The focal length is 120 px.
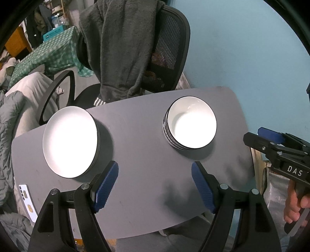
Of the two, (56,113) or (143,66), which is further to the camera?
(143,66)

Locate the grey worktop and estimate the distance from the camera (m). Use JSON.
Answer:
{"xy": [145, 154], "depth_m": 0.281}

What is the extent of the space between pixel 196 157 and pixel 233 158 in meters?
0.144

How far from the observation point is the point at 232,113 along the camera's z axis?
0.357 m

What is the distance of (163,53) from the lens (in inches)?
12.74

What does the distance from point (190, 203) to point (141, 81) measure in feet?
1.496

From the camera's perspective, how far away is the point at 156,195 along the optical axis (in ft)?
0.856

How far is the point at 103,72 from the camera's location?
43.2 cm

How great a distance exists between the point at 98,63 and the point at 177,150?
1.485ft

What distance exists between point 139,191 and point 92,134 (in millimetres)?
177

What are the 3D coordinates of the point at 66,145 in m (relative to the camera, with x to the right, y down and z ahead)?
(-0.224, 0.039, 0.242)

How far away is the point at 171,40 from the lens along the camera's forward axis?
27.6 centimetres

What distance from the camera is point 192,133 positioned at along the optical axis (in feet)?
0.960

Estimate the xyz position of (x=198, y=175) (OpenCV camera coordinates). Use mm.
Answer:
(37, 39, 92)

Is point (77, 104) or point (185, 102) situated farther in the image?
point (77, 104)

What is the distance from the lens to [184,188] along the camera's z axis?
0.902 ft

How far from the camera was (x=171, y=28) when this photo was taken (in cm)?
24.5

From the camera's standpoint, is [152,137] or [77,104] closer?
[152,137]
